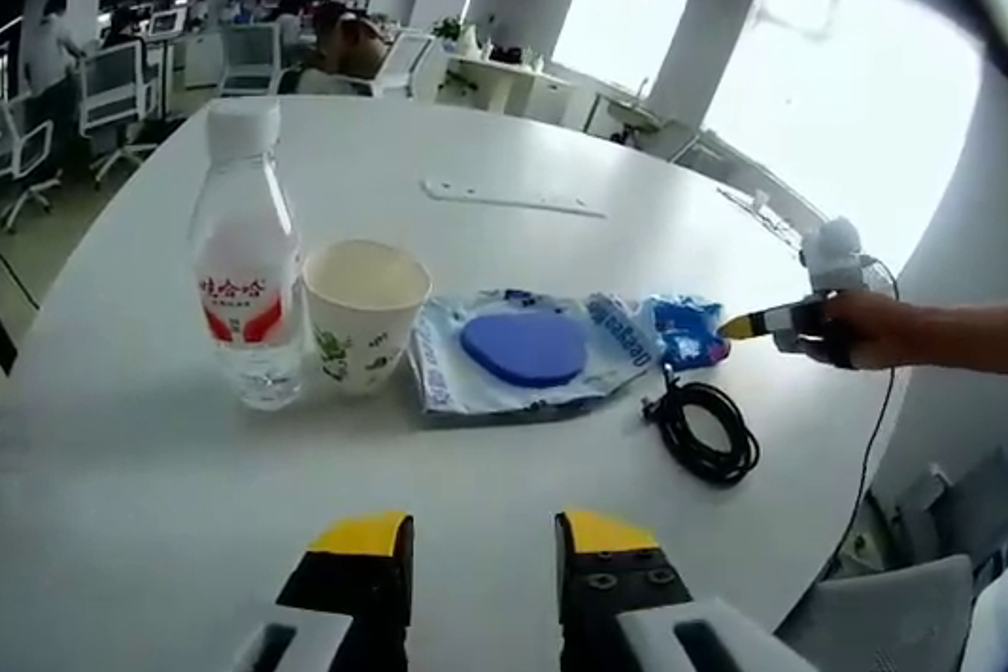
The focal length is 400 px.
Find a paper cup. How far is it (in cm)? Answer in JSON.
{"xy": [367, 287], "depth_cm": 23.5}
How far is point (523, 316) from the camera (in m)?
0.34
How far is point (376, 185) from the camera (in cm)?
47.1
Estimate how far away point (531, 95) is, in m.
3.01
